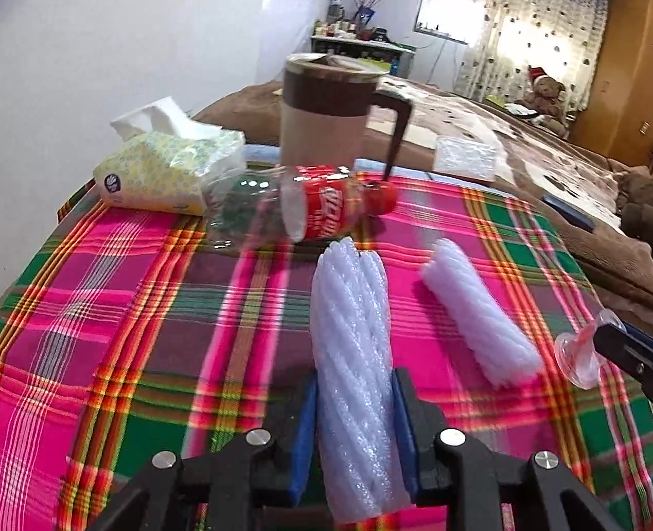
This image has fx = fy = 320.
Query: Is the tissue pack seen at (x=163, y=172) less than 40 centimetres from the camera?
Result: Yep.
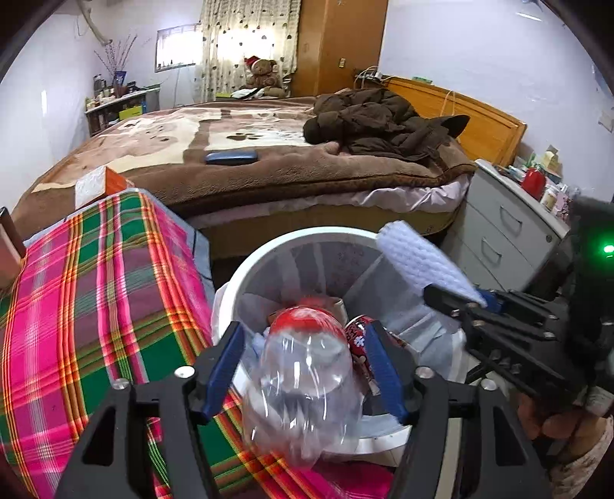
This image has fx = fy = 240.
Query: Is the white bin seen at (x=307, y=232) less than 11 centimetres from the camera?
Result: Nope.
